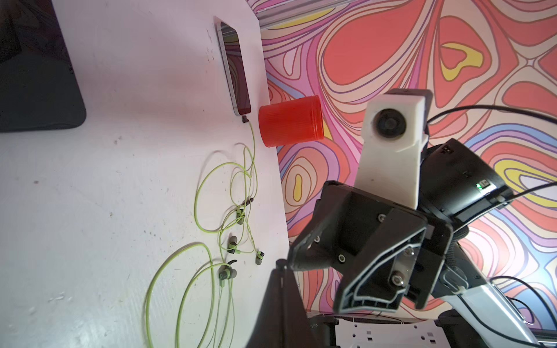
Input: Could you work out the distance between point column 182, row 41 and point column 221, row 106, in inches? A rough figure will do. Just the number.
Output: 4
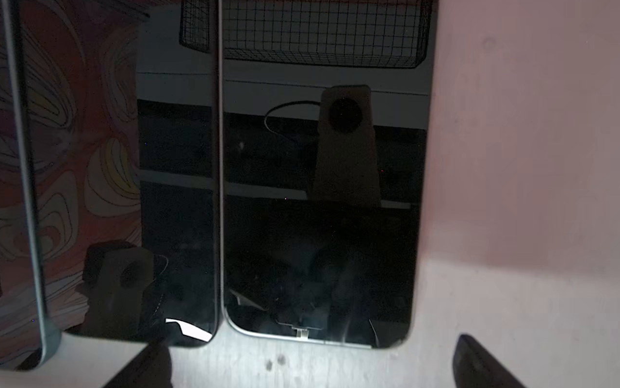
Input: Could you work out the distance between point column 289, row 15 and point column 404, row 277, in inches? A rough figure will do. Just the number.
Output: 4
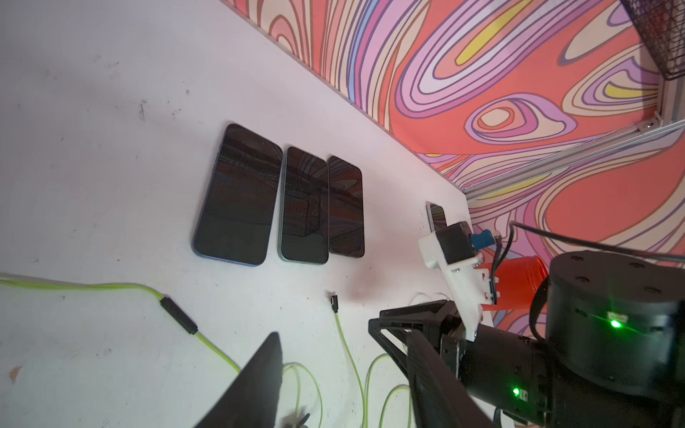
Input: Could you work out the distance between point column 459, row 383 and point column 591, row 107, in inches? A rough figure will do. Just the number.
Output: 30
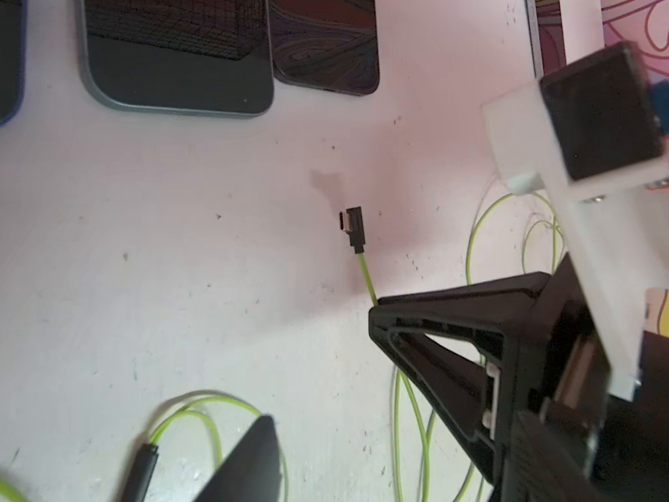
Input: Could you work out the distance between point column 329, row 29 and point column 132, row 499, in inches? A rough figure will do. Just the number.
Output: 8
